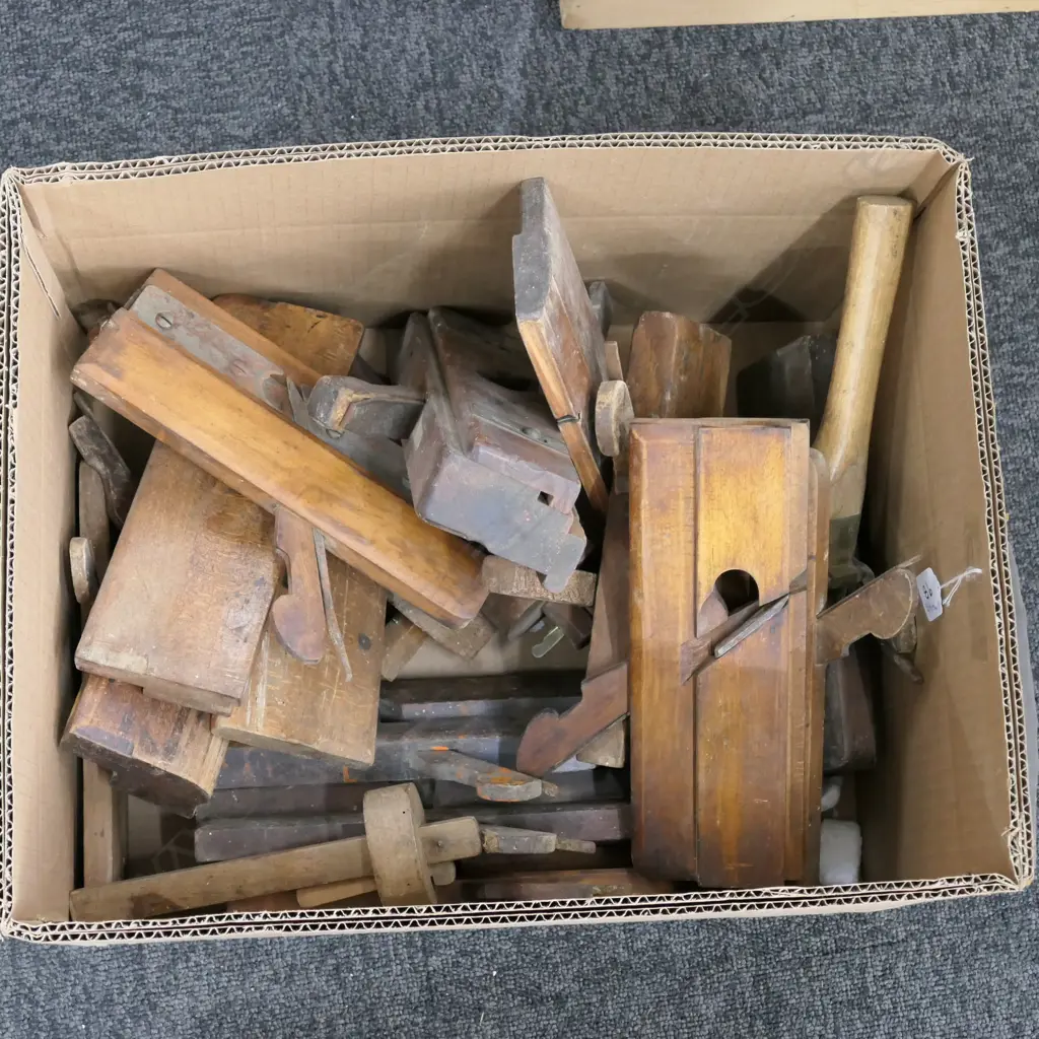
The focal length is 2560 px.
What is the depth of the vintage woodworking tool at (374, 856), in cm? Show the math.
Opposite edges: (73, 892), (432, 874)
Physical span parallel to the image plane ≈ 19.2 cm
Apparent span = sqrt((432 - 73)^2 + (892 - 874)^2) = 359 px
Depth = focal length * physical span / apparent span = 2560 * 19.2 / 359 = 136.9 cm
